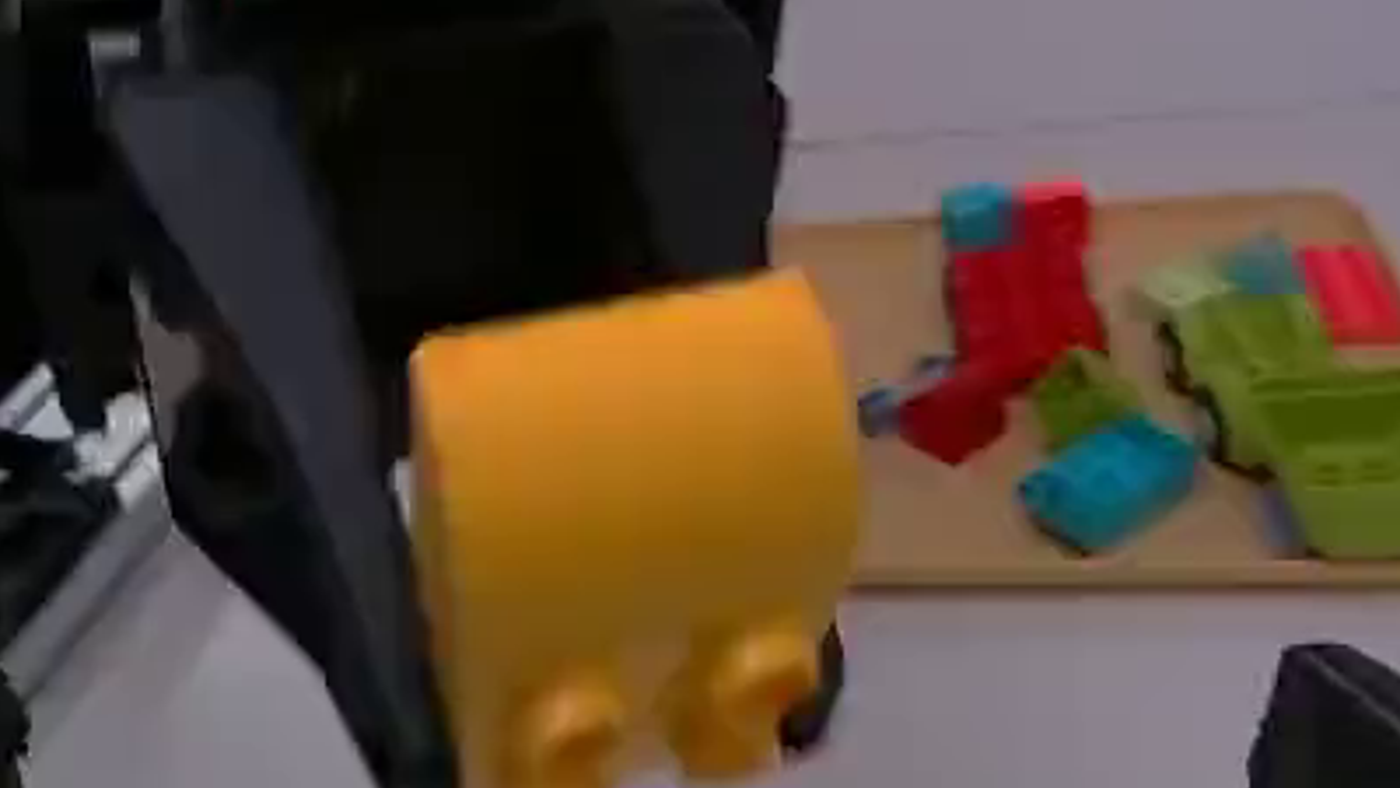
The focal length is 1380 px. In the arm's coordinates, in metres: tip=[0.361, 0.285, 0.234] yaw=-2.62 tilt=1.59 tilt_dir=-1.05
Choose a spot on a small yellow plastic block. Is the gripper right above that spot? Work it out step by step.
Small yellow plastic block: pixel (638, 464)
Spot straight below the gripper: (653, 756)
Gap right in the picture ~ 0.002 m
Gap up in the picture ~ 0.009 m
Picture right, in the arm's axes = (cos(yaw), sin(yaw)) = (cos(-2.62), sin(-2.62)) = (-0.867, -0.498)
Picture up, in the arm's axes = (-sin(yaw), cos(yaw)) = (0.498, -0.867)
Move = gap right * picture right + gap up * picture up = 0.002 * (-0.867, -0.498) + 0.009 * (0.498, -0.867) = (0.003, -0.009) m
New position = tip + move = (0.361, 0.285) + (0.003, -0.009) = (0.364, 0.276) m
Length of the move = sqrt(0.003**2 + (-0.009)**2) = 0.009 m
Lined up (within 0.02 m)? 0.009 < 0.02, so yes
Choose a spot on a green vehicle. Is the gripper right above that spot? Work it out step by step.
Green vehicle: pixel (1384, 464)
Spot straight below the gripper: (653, 756)
Gap right in the picture ~ 0.215 m
Gap up in the picture ~ 0.317 m
Picture right, in the arm's axes = (cos(yaw), sin(yaw)) = (cos(-2.62), sin(-2.62)) = (-0.867, -0.498)
Picture up, in the arm's axes = (-sin(yaw), cos(yaw)) = (0.498, -0.867)
Move = gap right * picture right + gap up * picture up = 0.215 * (-0.867, -0.498) + 0.317 * (0.498, -0.867) = (-0.029, -0.382) m
New position = tip + move = (0.361, 0.285) + (-0.029, -0.382) = (0.332, -0.097) m
Length of the move = sqrt((-0.029)**2 + (-0.382)**2) = 0.383 m
Lined up (within 0.02 m)? 0.383 >= 0.02, so no
